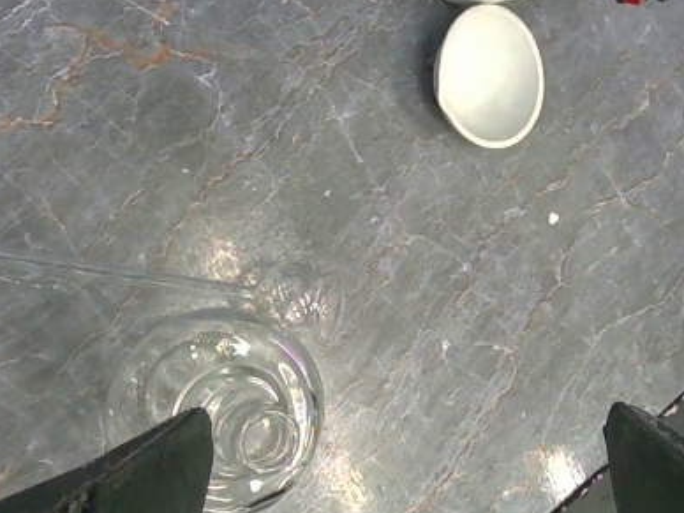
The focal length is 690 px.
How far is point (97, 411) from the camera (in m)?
0.268
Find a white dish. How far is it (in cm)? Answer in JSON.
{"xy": [489, 85], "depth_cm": 33.6}
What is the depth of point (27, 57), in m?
0.247
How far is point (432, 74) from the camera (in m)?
0.337
